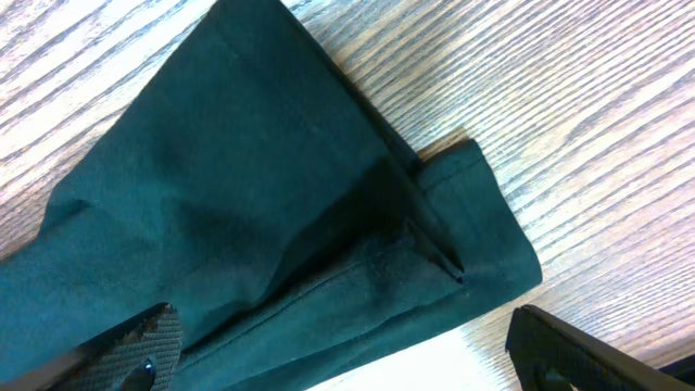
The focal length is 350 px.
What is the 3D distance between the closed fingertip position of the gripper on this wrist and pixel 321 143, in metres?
0.076

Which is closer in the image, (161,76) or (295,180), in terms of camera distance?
(161,76)

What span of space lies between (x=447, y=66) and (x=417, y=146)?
34 mm

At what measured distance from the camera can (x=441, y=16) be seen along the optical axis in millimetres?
131

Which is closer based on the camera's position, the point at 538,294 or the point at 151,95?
the point at 151,95

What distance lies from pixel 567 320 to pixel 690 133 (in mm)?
117

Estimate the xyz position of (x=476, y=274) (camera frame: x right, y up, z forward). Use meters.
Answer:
(0.065, -0.039, 0.173)

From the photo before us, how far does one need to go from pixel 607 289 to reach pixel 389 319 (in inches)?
5.05

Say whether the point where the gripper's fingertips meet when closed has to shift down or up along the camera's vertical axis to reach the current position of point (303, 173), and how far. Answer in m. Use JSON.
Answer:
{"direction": "up", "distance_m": 0.044}

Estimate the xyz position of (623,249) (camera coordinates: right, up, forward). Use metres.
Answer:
(0.149, -0.030, 0.186)

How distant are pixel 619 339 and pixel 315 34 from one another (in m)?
0.252

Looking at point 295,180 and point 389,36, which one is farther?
point 295,180

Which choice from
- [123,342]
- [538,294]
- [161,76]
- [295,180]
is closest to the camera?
[123,342]

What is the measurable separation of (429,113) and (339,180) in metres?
0.048

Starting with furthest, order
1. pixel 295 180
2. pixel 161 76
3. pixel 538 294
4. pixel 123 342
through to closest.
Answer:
pixel 538 294
pixel 295 180
pixel 161 76
pixel 123 342

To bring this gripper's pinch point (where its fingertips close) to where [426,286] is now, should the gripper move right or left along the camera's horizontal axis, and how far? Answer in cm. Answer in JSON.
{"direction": "right", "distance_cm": 3.7}

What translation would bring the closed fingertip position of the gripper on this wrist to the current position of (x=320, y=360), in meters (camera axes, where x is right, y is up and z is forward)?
(-0.013, -0.058, 0.101)

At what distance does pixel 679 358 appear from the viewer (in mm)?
229

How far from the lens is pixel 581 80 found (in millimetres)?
145

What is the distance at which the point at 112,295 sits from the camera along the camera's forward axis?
0.547ft

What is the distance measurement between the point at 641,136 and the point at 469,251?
3.64 inches

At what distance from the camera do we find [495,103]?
14.7cm

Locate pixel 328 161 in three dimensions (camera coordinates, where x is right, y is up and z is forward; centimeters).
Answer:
(-0.7, 1.4, 15.0)

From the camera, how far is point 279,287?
0.170m

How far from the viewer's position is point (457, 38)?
13.5 cm

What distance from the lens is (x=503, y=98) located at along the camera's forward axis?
146mm

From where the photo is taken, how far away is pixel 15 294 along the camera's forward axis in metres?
0.163
